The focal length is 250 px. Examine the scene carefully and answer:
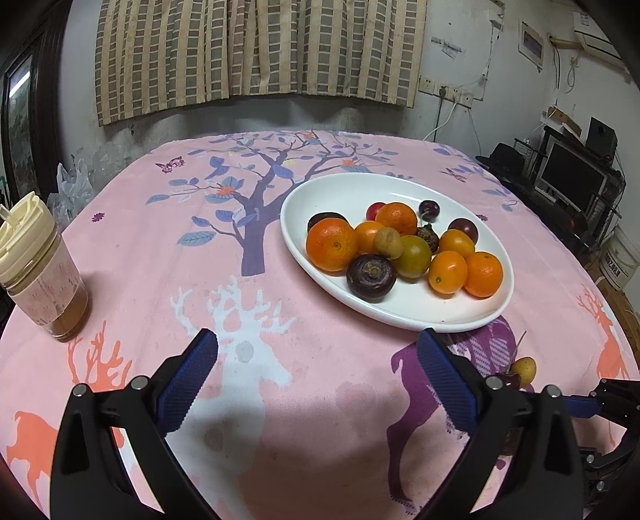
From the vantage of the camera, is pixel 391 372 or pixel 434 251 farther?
pixel 434 251

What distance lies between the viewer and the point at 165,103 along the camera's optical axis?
0.730 metres

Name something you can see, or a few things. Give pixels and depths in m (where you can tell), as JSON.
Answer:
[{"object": "plate", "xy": [320, 192], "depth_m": 0.295}, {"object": "cream lid", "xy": [25, 233]}]

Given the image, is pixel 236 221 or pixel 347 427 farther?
pixel 236 221

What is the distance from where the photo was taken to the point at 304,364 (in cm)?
15.8

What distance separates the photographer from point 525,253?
0.271 meters

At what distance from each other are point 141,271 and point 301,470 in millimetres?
223

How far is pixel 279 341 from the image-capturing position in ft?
0.557

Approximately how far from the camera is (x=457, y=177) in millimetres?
470

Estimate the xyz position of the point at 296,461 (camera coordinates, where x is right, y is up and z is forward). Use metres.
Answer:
(-0.012, -0.115, 0.109)

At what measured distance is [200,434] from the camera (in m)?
0.112

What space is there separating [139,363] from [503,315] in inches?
12.94

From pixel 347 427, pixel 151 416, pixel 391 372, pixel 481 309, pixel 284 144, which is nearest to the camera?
pixel 151 416

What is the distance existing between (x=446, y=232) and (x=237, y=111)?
3.323 ft

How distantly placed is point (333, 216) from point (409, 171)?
0.311 metres

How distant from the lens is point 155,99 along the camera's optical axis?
0.712 m

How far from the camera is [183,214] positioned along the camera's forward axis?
278mm

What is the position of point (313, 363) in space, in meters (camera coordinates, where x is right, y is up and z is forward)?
(-0.002, -0.068, 0.159)
